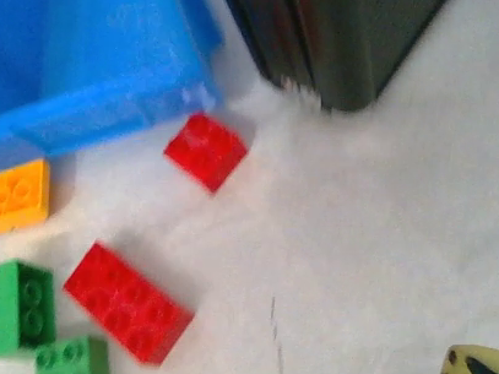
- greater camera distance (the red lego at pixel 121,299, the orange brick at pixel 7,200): the orange brick
